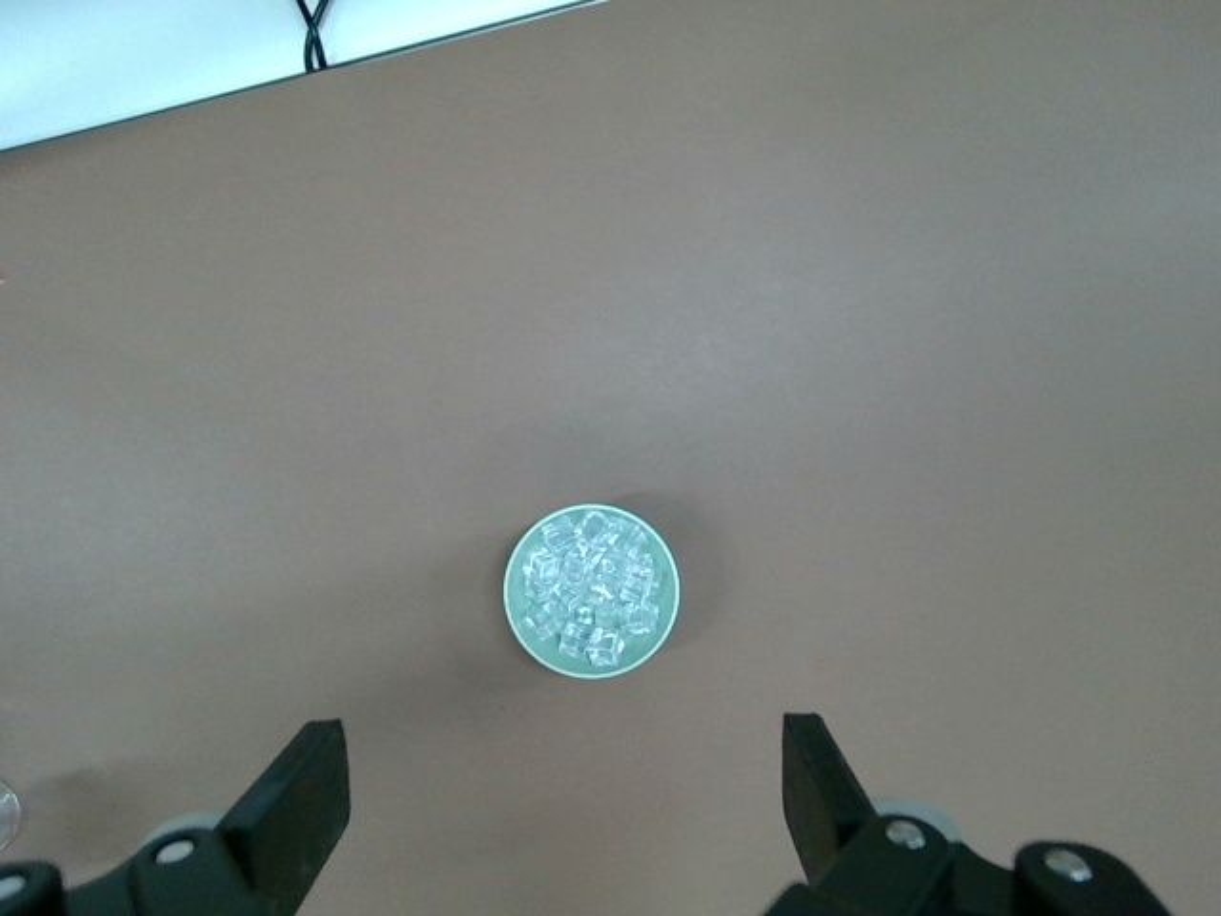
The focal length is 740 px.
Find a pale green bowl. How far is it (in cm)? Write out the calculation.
Position in the image: (590, 590)
Edge pixels: (502, 591), (680, 591)
Span in the image = 680 - 502 = 178 px
Actual span ≈ 13.7 cm
Depth = focal length × actual span / span in the image = 740 × 13.7 / 178 = 57.0 cm
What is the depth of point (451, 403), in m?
0.61
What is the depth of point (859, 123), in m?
0.60
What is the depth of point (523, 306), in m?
0.60
